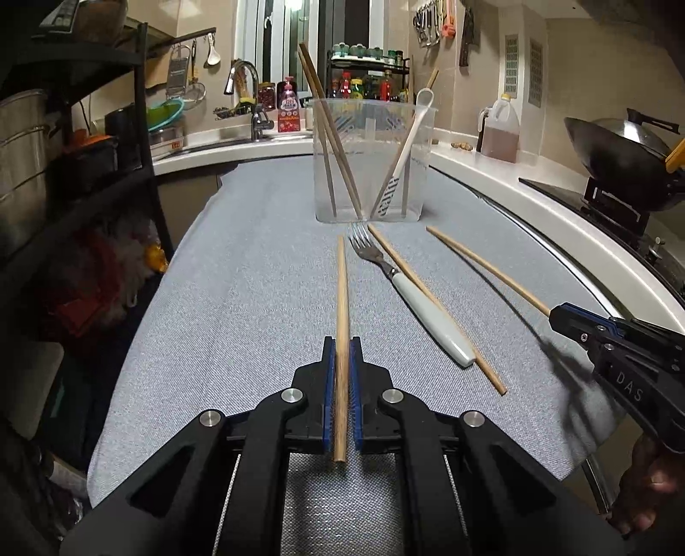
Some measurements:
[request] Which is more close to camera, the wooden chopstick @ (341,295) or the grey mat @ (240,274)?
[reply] The wooden chopstick.
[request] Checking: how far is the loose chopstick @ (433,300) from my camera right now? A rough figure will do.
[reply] 20 centimetres.
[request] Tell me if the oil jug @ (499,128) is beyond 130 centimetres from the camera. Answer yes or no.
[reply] No.
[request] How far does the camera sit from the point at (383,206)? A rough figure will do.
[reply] 33 centimetres.
